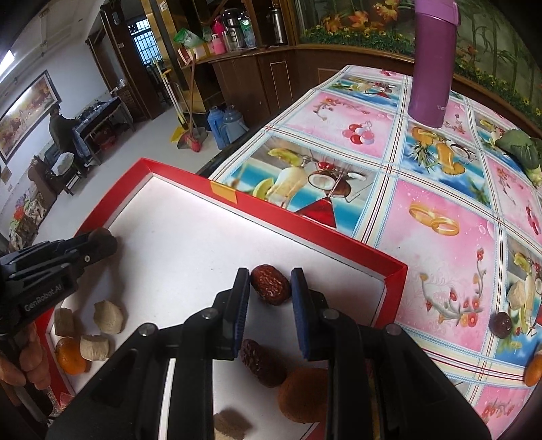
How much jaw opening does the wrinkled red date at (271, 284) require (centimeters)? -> 1.9 cm
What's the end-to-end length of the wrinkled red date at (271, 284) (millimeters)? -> 27 mm
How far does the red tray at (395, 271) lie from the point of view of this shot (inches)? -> 4.1 in
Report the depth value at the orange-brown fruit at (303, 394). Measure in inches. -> 2.7 in
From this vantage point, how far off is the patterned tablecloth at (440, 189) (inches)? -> 6.0 in
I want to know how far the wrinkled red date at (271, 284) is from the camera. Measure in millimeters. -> 115 mm
